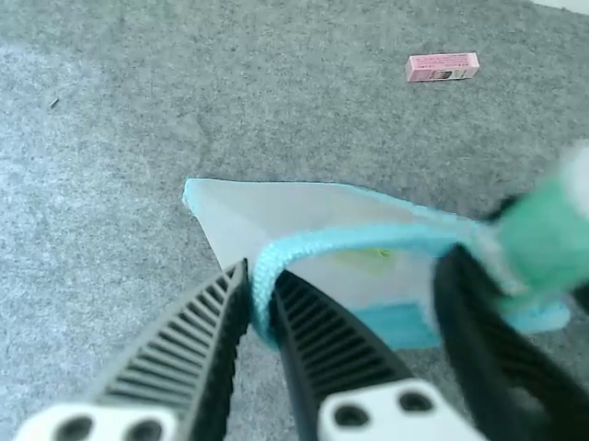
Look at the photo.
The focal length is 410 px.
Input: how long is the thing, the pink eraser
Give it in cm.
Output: About 5.9cm
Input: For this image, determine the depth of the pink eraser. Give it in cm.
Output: About 34.6cm
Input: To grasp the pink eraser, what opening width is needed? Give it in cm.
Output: About 2.1cm
